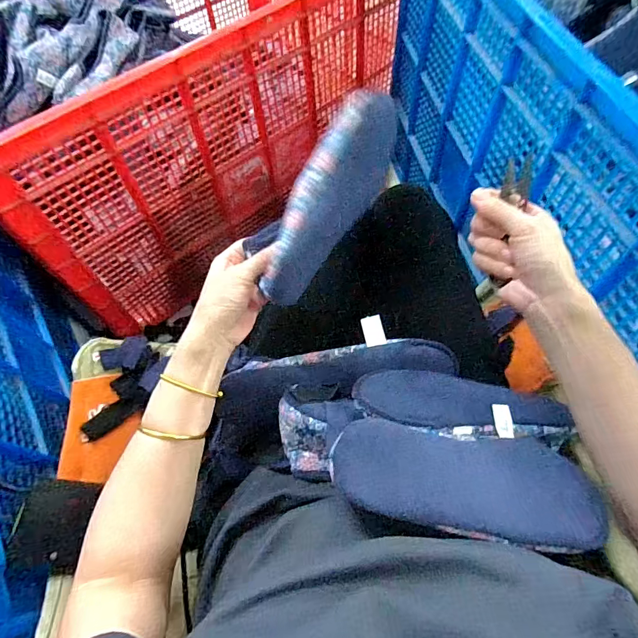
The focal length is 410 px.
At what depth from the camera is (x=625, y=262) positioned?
43.7cm

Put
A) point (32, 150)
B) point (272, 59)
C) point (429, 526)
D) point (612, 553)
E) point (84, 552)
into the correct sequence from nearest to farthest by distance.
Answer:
point (429, 526)
point (84, 552)
point (612, 553)
point (32, 150)
point (272, 59)

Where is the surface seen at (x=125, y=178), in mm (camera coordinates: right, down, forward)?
(-349, -255, 736)

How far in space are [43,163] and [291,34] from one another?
51.9 centimetres

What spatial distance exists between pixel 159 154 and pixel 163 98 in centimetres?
9.9

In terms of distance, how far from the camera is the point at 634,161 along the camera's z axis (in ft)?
1.335

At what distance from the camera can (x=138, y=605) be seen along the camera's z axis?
0.299m

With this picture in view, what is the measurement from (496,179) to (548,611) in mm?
577

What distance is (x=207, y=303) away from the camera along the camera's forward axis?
1.207 ft

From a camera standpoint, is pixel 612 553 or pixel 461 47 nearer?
pixel 612 553

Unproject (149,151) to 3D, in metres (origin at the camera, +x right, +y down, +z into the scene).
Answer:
(-0.308, -0.303, 0.738)

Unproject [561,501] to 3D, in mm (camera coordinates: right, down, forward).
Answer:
(205, 154, 344)

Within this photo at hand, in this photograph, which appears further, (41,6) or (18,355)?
(41,6)

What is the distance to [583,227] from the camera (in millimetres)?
484

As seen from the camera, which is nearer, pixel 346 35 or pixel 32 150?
pixel 32 150

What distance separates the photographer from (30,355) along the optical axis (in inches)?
28.12

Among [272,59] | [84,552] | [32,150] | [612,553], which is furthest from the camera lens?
[272,59]

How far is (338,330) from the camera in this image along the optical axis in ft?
1.866

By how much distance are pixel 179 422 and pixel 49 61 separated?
2.679 ft

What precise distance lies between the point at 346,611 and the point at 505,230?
0.312m

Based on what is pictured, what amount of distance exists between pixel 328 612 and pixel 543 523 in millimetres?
200

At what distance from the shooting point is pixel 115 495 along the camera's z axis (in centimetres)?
33.8

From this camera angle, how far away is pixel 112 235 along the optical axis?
2.585 ft
